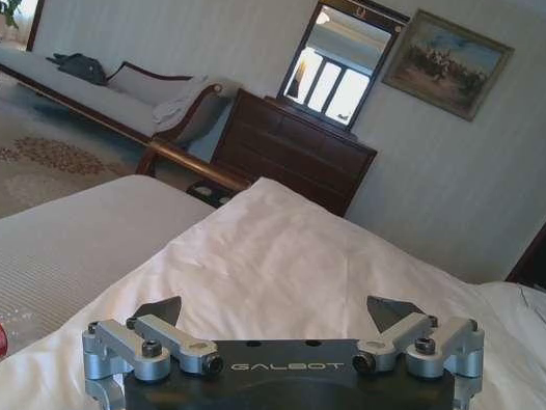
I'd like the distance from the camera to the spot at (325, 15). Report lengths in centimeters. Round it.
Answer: 336 centimeters.
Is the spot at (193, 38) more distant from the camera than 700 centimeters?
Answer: Nope.
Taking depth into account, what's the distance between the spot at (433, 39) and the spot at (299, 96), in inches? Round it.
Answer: 45 inches.
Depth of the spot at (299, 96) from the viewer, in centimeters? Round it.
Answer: 352 centimeters.
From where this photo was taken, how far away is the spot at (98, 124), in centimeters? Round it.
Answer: 364 centimeters.
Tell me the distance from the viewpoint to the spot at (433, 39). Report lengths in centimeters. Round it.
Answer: 332 centimeters.
